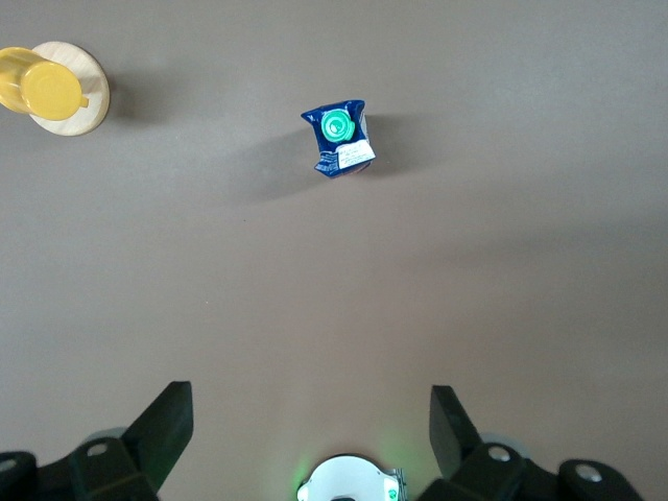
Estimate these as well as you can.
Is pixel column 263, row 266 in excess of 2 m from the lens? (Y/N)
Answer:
N
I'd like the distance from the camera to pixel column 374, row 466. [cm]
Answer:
73.2 cm
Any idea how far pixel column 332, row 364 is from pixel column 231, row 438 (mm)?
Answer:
239 mm
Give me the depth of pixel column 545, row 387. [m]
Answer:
0.694 m
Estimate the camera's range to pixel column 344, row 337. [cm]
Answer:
68.1 cm
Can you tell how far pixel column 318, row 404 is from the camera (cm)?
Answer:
71.1 cm
